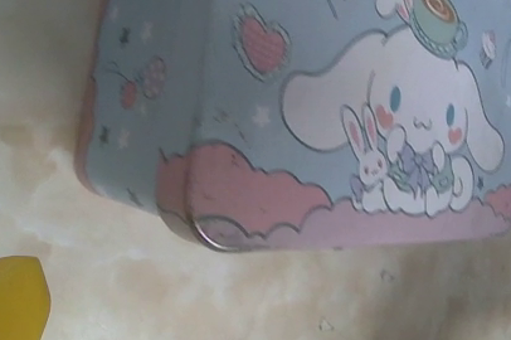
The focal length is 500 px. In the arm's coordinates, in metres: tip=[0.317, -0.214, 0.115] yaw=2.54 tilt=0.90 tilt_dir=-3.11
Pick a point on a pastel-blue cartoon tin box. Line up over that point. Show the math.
Pastel-blue cartoon tin box: at (307, 82)
Going straight down, the gripper lands at: (212, 258)
Error right in the image ~ 0.029 m
Error up in the image ~ 0.041 m
Image right, in the arm's axes = (cos(yaw), sin(yaw)) = (cos(2.54), sin(2.54)) = (-0.824, 0.566)
Image up, in the arm's axes = (-sin(yaw), cos(yaw)) = (-0.566, -0.824)
Move = error right * image right + error up * image up = 0.029 * (-0.824, 0.566) + 0.041 * (-0.566, -0.824) = (-0.047, -0.017) m
Target = tip + move = (0.317, -0.214) + (-0.047, -0.017) = (0.270, -0.231) m
Length of the move = sqrt((-0.047)**2 + (-0.017)**2) = 0.050 m
Lined up to begin with (within 0.02 m)? 0.050 >= 0.02, so no
